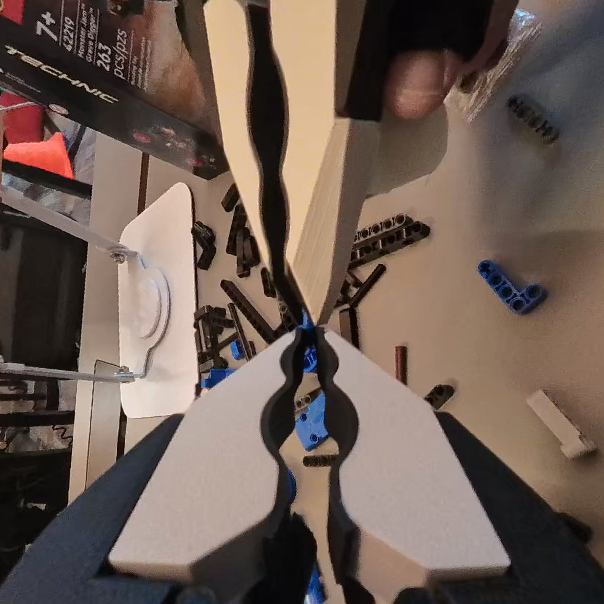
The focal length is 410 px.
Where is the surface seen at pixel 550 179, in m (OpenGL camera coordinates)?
(0.111, 0.051, -0.194)

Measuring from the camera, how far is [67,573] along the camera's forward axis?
0.186 ft

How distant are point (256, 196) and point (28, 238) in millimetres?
1376

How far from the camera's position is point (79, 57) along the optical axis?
271 mm

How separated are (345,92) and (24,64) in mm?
250

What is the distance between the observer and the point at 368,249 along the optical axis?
253 millimetres

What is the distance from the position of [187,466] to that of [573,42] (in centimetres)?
23.3

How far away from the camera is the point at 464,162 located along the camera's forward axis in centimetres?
22.5

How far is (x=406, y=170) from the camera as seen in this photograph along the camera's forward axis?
14.5cm

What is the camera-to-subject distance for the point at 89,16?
0.899ft

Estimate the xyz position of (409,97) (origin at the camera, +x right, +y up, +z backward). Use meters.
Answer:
(0.030, 0.054, -0.126)

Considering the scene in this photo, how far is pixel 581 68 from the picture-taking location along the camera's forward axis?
19.5cm

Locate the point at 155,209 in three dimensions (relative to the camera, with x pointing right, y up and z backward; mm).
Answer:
(-154, 90, -465)

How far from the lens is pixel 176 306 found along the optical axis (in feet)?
1.344

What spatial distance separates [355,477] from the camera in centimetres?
7.3
